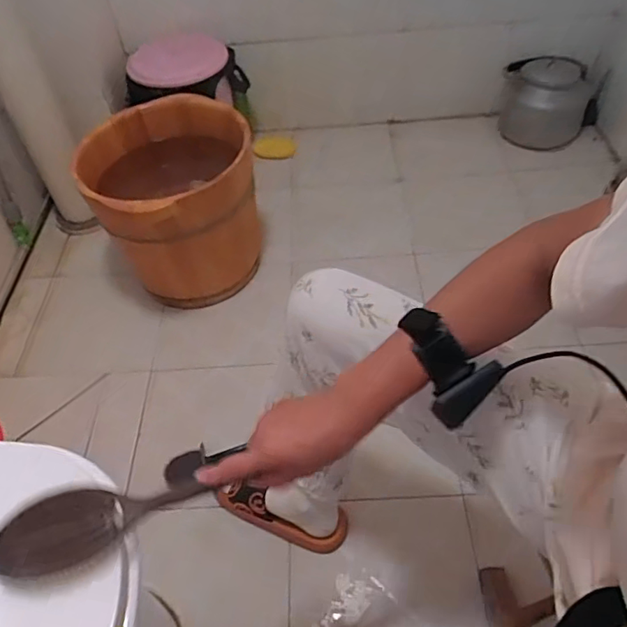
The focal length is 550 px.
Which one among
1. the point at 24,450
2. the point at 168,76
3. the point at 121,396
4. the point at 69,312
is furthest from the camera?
the point at 168,76

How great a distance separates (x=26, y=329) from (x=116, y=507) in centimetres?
82.6

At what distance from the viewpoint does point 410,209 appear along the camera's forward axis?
1.536 m

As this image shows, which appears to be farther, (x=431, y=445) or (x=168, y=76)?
(x=168, y=76)

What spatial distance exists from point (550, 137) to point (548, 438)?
130.1 centimetres

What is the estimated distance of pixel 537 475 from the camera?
540 millimetres

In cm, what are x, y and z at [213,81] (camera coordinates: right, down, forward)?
(-26.3, -60.9, 143.0)

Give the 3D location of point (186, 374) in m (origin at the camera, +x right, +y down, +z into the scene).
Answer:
(-0.258, 0.124, 1.110)

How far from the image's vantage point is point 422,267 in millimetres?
1289

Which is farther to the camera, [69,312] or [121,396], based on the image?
[69,312]

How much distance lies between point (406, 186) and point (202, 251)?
68.9 cm

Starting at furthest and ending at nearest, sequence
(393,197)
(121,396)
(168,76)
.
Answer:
1. (393,197)
2. (168,76)
3. (121,396)

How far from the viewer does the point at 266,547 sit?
0.900 meters

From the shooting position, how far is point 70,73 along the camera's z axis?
1316 mm

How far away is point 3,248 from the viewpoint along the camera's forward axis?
4.212 ft

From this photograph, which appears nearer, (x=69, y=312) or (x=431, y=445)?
(x=431, y=445)

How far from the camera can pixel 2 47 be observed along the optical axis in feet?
3.885

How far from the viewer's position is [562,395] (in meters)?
0.559

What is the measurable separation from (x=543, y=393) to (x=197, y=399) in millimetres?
695

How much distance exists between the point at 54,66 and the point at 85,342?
660 millimetres

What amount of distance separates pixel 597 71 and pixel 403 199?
0.639 m

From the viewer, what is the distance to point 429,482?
93.6cm

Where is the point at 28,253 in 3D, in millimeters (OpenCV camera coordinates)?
(-707, -148, 1355)
